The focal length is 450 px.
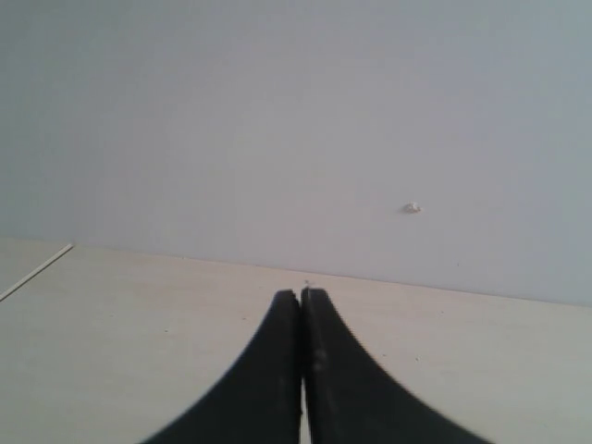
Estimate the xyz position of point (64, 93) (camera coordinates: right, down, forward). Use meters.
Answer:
(-0.312, -0.146, 0.623)

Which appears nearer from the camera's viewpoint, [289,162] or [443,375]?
[443,375]

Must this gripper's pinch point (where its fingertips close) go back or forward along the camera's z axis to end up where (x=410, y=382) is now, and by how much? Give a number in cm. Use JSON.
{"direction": "forward", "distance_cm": 36.2}

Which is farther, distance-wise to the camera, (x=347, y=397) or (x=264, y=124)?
(x=264, y=124)

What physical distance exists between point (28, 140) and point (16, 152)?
2.9 cm

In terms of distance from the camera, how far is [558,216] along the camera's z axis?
63.5cm

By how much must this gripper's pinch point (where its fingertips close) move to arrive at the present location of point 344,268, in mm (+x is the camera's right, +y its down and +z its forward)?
(75, 71, 574)

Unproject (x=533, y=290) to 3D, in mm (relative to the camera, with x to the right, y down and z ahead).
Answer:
(355, 133, 682)

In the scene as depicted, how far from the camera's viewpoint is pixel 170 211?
2.227 feet

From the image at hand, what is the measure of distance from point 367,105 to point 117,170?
1.198 feet

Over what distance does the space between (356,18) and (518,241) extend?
0.38 m

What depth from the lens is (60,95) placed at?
0.62 meters

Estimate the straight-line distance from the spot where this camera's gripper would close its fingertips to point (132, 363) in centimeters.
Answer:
40.9

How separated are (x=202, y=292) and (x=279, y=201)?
167mm

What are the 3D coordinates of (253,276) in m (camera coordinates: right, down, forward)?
(-0.060, 0.112, 0.679)

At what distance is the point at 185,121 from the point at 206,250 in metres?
0.20

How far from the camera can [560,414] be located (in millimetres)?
458

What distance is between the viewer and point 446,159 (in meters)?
0.61

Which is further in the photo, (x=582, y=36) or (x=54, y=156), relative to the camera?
(x=54, y=156)

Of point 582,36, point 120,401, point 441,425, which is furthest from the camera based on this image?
point 582,36

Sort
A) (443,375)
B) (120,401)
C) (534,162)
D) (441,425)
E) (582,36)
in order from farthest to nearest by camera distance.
(534,162) → (582,36) → (443,375) → (120,401) → (441,425)

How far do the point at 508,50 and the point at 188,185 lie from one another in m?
0.46

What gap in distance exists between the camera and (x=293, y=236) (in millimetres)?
678

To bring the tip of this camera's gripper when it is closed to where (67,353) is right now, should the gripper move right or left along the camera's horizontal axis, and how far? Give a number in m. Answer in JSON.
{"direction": "left", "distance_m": 0.236}

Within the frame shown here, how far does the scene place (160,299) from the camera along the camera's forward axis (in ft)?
1.95

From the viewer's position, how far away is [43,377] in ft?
1.44

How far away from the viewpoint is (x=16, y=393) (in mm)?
415
